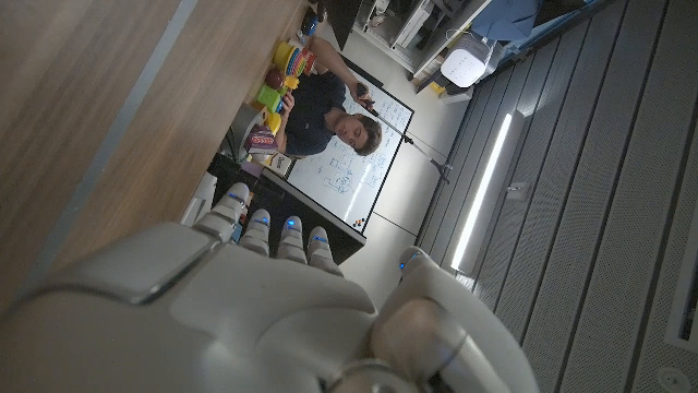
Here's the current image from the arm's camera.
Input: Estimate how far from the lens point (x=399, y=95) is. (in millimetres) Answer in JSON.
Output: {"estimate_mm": 2413}
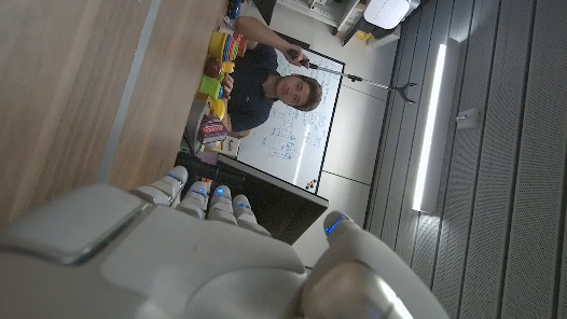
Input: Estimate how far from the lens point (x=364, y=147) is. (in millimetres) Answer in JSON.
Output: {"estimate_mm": 2390}
